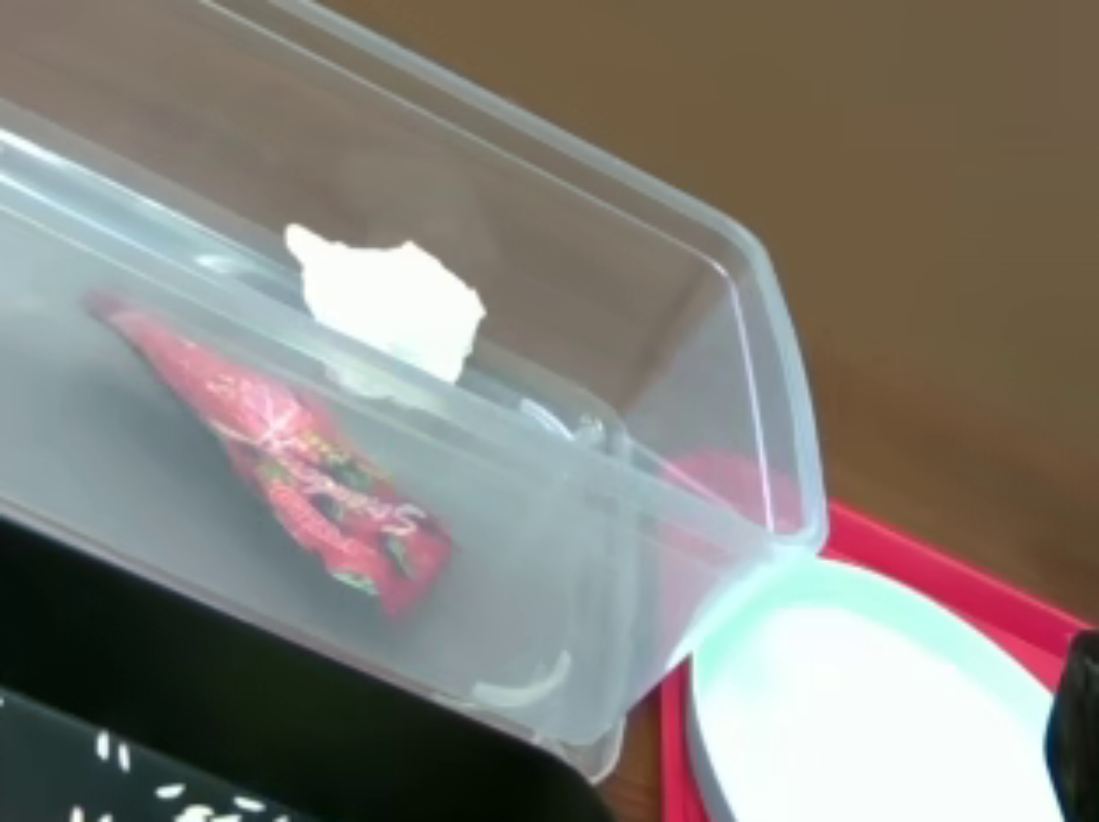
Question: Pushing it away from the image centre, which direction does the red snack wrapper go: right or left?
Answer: left

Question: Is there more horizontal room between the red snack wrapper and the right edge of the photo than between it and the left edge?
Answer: yes

